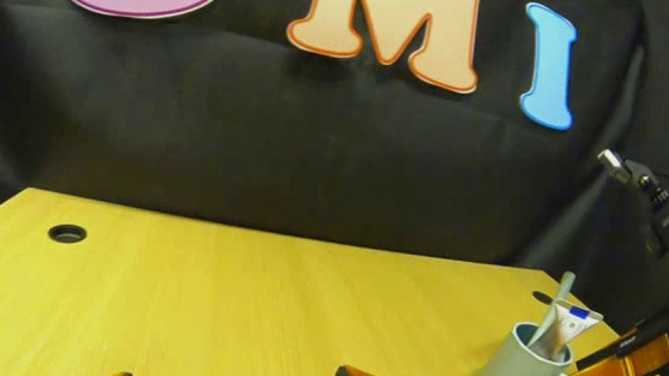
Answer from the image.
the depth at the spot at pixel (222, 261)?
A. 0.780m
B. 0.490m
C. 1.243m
B
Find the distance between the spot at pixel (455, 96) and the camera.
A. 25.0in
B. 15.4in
A
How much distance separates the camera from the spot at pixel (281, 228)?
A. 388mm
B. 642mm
B
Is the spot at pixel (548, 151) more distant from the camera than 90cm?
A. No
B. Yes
A
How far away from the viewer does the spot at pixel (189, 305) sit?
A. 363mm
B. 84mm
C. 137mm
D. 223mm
A
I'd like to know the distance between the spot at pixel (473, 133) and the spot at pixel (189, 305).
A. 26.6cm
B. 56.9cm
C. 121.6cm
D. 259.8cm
B
